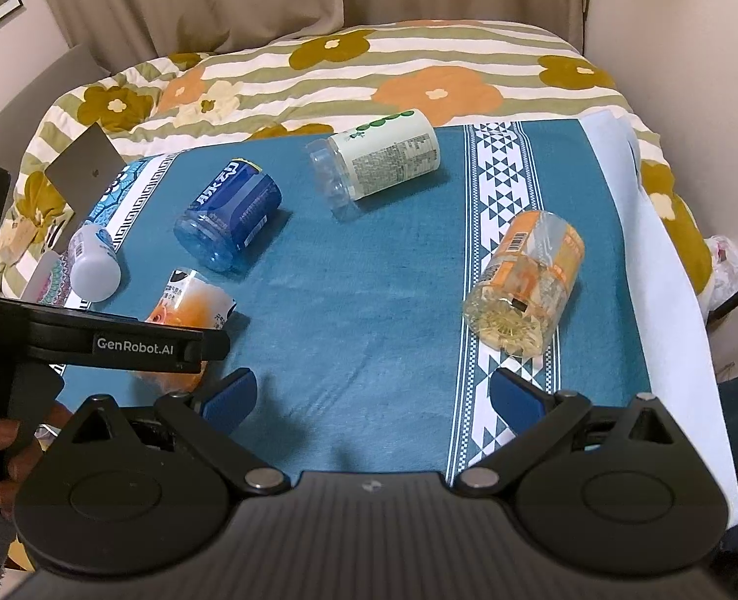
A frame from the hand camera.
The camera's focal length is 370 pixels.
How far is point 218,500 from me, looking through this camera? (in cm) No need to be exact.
5
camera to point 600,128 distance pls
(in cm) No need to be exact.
31
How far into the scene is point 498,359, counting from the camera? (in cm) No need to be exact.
23
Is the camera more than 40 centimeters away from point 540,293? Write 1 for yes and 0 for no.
0
